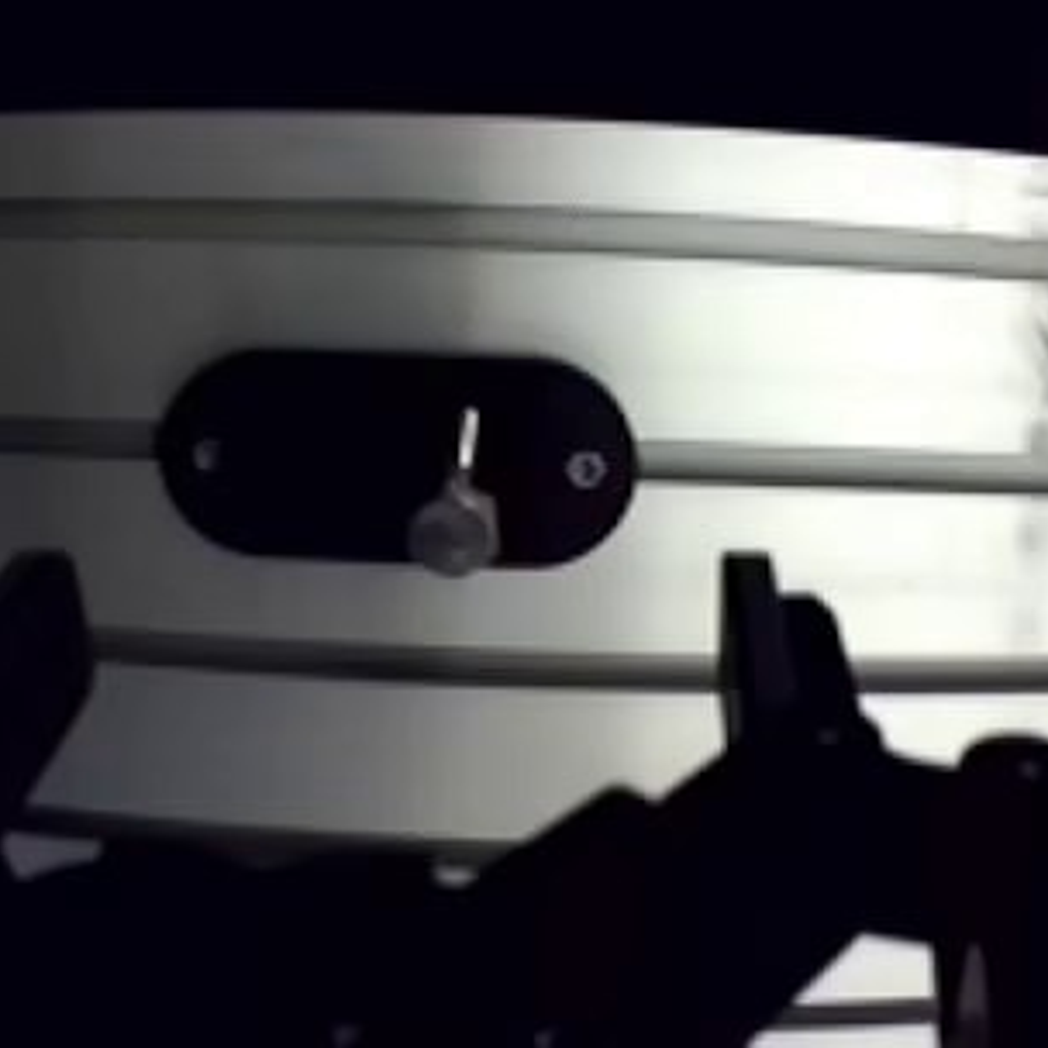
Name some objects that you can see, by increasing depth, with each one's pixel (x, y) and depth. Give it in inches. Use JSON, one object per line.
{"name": "metal bolt", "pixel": [453, 536], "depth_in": 9.4}
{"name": "black oval plate", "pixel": [263, 453], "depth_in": 10.9}

